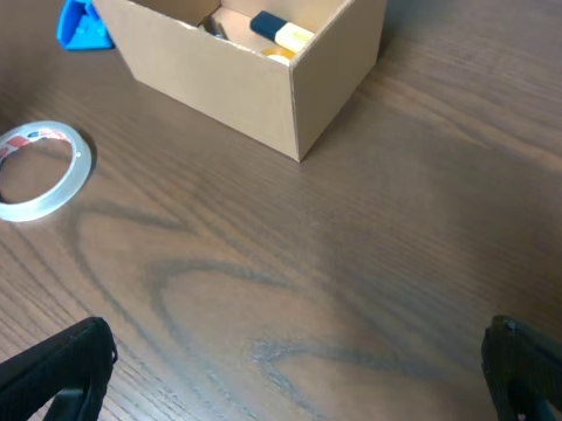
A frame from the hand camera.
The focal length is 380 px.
1. Would the centre of the photo get closer to the tape roll if the tape roll were nudged slightly leftward? Return JSON.
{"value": "no"}
2. If a tool sits on the right side of the tape roll in the camera's view and pushes it sideways, will the tape roll move away from the gripper? Return JSON.
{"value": "yes"}
